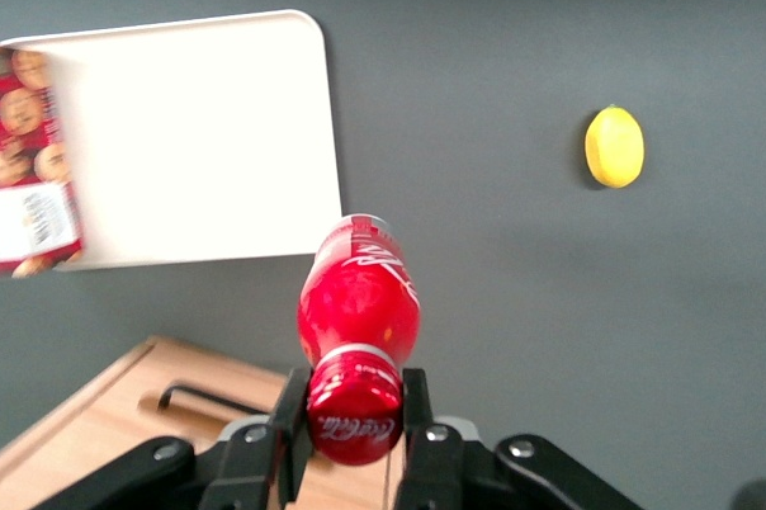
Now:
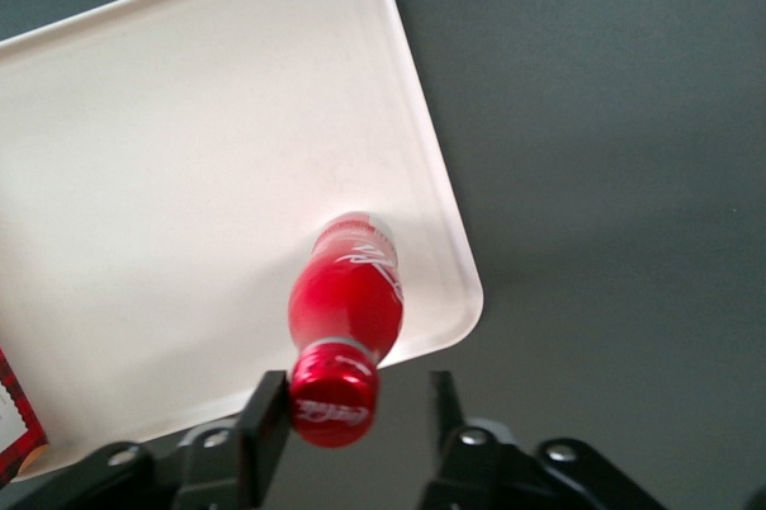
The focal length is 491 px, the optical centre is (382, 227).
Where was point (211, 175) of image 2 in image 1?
[203, 126]
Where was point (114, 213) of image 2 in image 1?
[148, 135]
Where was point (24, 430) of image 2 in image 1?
[74, 240]
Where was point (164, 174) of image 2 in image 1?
[179, 120]
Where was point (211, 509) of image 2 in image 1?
on the gripper
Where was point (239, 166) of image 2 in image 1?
[219, 125]
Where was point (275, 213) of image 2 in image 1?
[234, 155]
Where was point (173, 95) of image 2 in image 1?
[193, 79]
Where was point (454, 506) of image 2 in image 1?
on the gripper
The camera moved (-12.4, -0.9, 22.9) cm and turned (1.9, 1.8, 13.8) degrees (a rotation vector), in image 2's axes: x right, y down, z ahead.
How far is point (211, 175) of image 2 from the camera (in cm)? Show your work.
In image 1: (203, 126)
Lens distortion: small
With the camera's turn undone = (203, 126) rotated by (-1.9, -1.8, -13.8) degrees = (169, 189)
Disparity in x = 169 - 211 = -42 px
Pixels from centre = 169 - 382 = -213 px
Depth = (focal length · move right - pixels from centre · move ahead) / disparity = (491 · (-12.4) - (-213) · 22.9) / (-42) = (-6088.4 - (-4877.7)) / (-42) = -1210.7 / (-42) = 28.8 cm
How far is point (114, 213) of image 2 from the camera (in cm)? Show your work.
In image 1: (148, 135)
Lens distortion: small
With the camera's turn undone = (148, 135) rotated by (-1.9, -1.8, -13.8) degrees = (116, 211)
Disparity in x = 116 - 114 = 2 px, too small to triangulate
Estimated depth ≈ 29.2 cm
